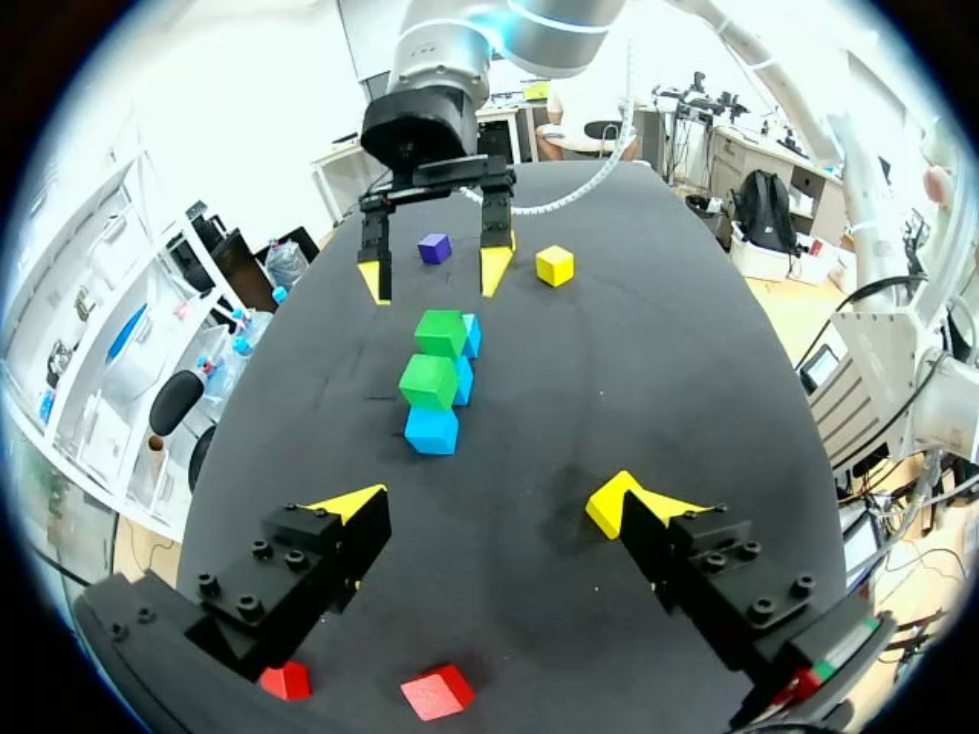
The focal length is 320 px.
Comparing the blue cube at 433,428 and the purple cube at 436,248, the smaller distance from the camera belongs to the blue cube.
To grasp the green cube at 430,381, the gripper must open about 0.04 metres.
The green cube at 430,381 appears at a camera distance of 0.21 metres.
